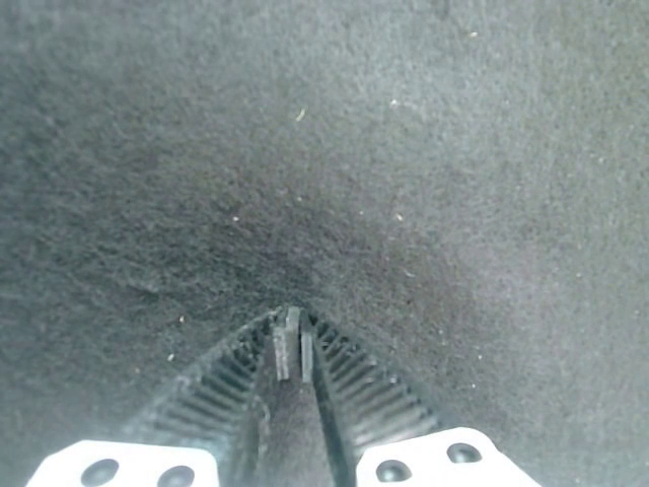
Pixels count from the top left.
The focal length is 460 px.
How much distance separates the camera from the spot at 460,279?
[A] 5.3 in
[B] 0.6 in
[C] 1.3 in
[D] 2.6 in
A
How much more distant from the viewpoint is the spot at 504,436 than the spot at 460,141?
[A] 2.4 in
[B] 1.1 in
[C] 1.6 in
B
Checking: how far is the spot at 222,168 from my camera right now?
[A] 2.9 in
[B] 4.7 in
B
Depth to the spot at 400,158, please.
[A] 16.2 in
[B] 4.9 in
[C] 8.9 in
B
